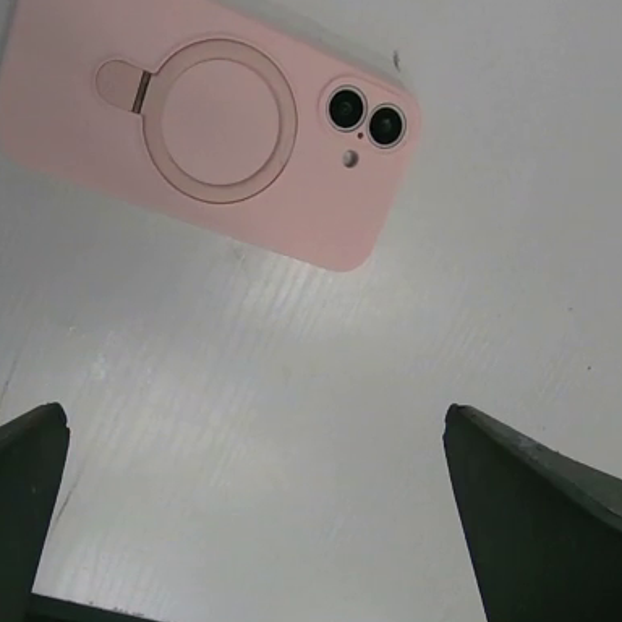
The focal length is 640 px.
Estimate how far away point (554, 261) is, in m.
0.289
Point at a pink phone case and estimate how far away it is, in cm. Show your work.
Position in the image: (140, 91)
Endpoints: (10, 36), (397, 185)
Apparent span = √((397 - 10)² + (185 - 36)²) = 415 px
Actual span ≈ 14.8 cm
Depth = focal length · actual span / apparent span = 640 · 14.8 / 415 = 22.8 cm
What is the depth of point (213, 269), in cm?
24.9
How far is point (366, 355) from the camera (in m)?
0.280
